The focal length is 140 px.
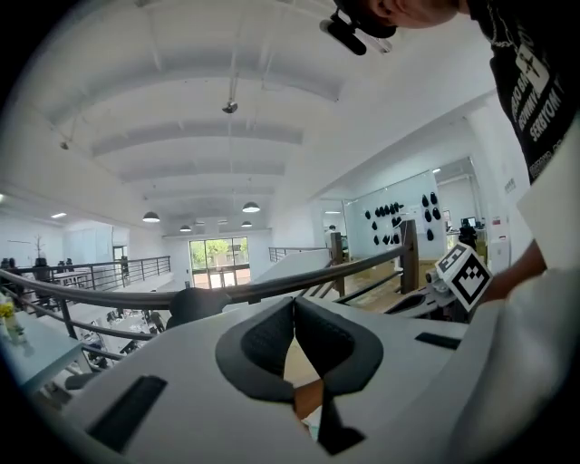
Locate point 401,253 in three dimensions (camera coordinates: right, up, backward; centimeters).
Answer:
(106.8, -21.6, -111.1)

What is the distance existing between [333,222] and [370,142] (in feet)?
9.438

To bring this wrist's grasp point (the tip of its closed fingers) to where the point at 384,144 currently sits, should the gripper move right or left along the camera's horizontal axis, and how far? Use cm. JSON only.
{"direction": "right", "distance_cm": 112.8}

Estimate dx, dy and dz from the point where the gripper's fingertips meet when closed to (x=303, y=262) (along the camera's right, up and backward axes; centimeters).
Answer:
(19.0, -49.2, -223.1)

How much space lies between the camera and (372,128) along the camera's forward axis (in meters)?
1.406

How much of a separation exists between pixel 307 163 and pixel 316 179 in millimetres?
557

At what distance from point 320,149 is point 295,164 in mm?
1184

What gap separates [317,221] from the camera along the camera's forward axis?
3553 mm

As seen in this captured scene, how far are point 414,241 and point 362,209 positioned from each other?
290.0 centimetres

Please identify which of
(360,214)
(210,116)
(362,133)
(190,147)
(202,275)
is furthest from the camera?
(202,275)

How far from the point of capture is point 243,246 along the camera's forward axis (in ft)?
19.405

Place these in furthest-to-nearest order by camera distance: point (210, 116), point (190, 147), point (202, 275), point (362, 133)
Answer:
point (202, 275)
point (190, 147)
point (210, 116)
point (362, 133)

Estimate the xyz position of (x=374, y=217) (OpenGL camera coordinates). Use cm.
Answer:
(234.4, 37.4, -351.8)

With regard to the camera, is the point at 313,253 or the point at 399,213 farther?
the point at 399,213

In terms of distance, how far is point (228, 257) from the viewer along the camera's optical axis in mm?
5698

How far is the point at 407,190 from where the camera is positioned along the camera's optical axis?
257.2cm

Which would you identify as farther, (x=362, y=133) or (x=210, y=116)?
(x=210, y=116)

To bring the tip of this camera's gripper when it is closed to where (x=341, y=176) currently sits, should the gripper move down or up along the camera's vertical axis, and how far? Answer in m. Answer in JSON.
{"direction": "up", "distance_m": 0.981}

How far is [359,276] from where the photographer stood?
357.3 centimetres

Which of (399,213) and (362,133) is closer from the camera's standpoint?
(362,133)

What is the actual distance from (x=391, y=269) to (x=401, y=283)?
2080mm

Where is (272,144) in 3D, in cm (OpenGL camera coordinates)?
(-50.2, 224.3, -317.7)

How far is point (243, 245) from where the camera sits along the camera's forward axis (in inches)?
233.04

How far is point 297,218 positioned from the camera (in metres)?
4.016

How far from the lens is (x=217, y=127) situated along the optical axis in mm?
2317

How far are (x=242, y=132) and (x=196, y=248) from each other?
17.285ft

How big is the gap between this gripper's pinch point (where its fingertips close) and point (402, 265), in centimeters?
150.4
